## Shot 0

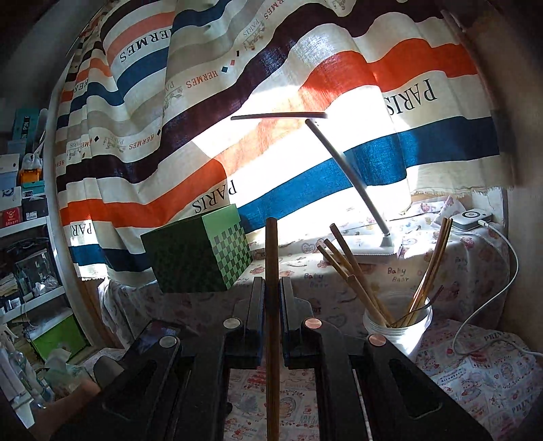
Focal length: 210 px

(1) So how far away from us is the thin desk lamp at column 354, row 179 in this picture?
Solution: 28.5cm
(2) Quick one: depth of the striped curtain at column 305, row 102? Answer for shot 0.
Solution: 31.9cm
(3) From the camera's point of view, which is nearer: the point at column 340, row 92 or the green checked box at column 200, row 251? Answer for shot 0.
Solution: the point at column 340, row 92
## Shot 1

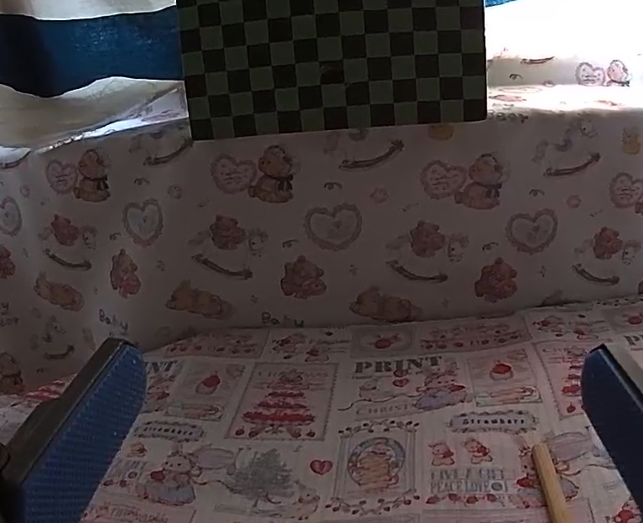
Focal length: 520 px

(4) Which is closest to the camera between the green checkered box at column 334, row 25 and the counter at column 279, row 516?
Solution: the counter
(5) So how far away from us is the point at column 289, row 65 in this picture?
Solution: 26.8cm
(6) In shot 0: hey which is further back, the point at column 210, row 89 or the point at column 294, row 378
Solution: the point at column 210, row 89
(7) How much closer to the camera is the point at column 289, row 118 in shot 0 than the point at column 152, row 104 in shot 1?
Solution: 5.4cm
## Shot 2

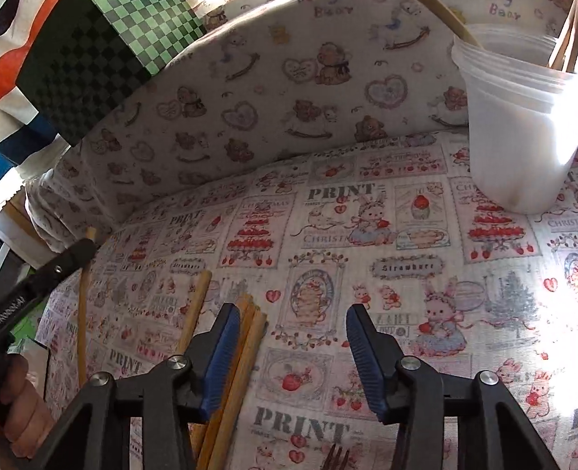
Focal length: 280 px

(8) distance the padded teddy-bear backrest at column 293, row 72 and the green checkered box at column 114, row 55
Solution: 15.3cm
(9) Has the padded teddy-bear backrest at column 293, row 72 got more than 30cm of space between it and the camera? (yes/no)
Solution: no
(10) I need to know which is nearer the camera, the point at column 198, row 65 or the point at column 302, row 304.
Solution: the point at column 302, row 304
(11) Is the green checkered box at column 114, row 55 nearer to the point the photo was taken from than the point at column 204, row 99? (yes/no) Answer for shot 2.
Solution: yes
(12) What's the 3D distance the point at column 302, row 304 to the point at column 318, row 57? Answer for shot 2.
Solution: 17.9cm
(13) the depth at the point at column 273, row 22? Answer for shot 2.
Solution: 15.6cm
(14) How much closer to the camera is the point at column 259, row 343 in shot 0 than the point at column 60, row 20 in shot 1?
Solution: 22.9cm
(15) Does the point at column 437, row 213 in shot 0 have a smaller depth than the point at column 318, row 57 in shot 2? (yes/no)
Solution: no
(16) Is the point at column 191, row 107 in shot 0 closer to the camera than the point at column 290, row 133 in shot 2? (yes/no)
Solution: no
